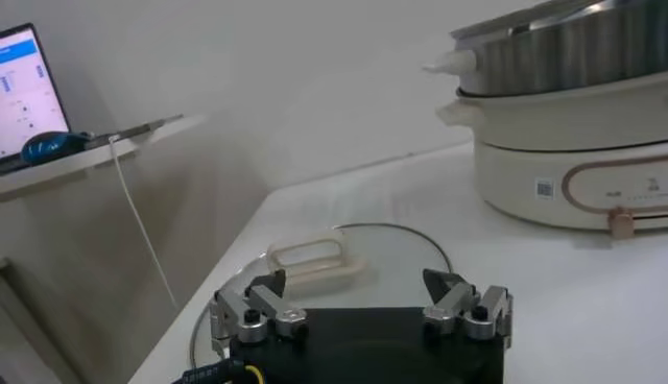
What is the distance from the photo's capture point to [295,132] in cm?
74.6

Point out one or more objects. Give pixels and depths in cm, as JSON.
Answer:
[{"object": "cover", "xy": [313, 261], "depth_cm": 38.2}]

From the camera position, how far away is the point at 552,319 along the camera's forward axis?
263 millimetres

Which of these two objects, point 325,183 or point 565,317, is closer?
point 565,317

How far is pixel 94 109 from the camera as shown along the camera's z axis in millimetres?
764

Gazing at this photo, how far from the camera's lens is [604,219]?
0.315m

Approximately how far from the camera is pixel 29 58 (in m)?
0.666

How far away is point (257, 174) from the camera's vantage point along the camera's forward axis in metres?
0.790

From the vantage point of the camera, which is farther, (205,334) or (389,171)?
(389,171)

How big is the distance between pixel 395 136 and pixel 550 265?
1.521 feet

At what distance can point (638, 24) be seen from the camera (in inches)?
9.84

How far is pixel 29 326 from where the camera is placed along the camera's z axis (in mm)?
1059

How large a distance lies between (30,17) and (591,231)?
41.00 inches

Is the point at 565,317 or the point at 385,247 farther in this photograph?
the point at 385,247

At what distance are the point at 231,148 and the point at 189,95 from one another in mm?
140

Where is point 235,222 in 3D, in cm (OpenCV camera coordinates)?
(-25.0, 6.7, 84.2)

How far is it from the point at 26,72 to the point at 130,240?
44.4cm

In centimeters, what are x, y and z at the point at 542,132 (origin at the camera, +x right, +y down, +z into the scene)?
(19.4, -6.0, 32.2)
